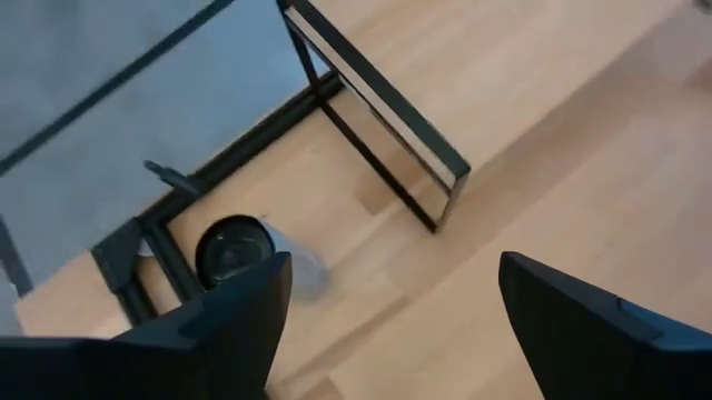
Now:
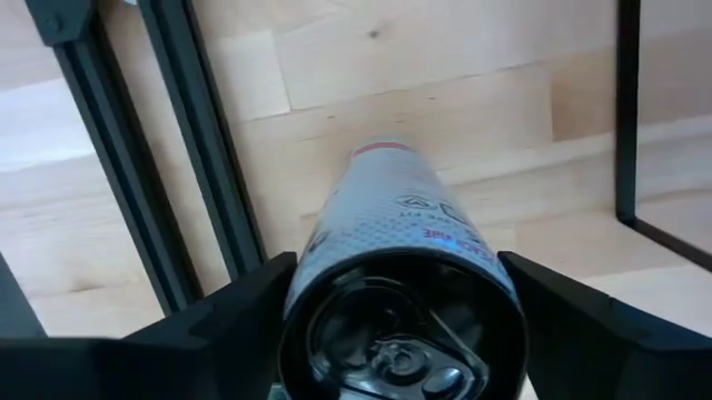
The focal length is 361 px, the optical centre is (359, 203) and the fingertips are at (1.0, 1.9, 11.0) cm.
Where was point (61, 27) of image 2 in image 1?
[120, 281]
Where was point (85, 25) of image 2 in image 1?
[130, 277]
